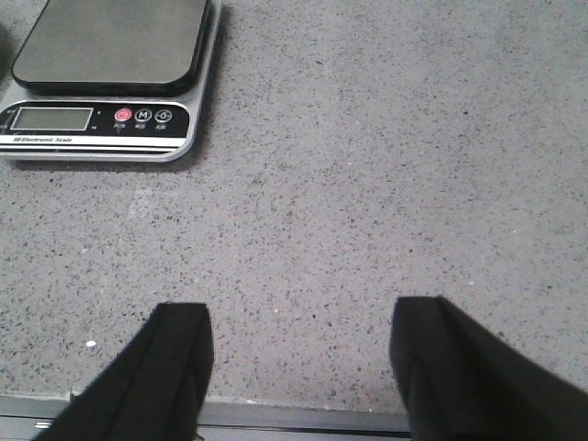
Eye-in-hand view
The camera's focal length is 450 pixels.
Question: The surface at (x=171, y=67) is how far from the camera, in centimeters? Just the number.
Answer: 33.2

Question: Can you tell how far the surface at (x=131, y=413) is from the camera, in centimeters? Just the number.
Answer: 7.2

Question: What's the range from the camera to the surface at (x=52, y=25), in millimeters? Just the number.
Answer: 363

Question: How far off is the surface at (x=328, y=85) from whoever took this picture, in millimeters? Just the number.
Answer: 369

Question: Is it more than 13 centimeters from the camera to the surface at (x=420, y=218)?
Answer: Yes.

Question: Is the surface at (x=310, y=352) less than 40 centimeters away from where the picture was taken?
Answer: Yes.

